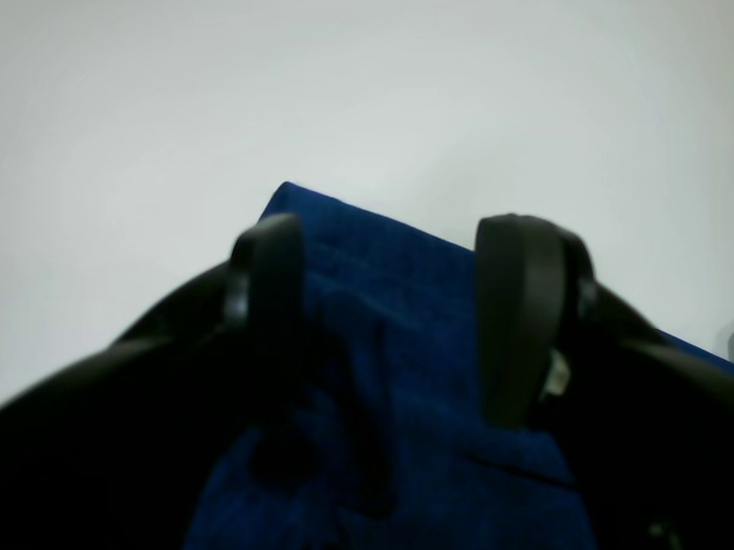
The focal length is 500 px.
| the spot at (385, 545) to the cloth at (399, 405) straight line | 45 millimetres |
